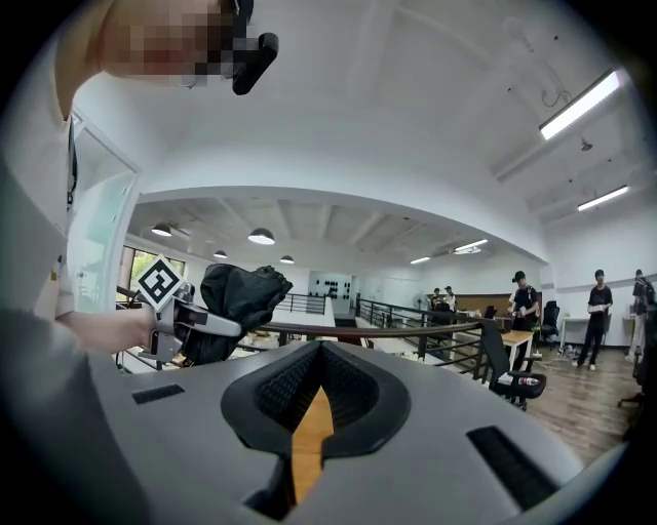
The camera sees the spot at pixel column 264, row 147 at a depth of 4.4 ft.
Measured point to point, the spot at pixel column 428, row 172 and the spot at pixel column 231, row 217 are 17.4 ft apart.
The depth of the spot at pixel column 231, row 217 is 14.8 ft.
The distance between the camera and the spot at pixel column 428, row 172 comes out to 5.0 ft.
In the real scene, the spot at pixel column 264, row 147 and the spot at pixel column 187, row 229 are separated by 14.4 ft, point to point.
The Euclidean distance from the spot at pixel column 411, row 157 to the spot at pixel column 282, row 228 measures 15.6 ft.
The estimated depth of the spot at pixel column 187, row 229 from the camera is 12.3 ft.
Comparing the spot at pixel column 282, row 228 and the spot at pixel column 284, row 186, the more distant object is the spot at pixel column 282, row 228.
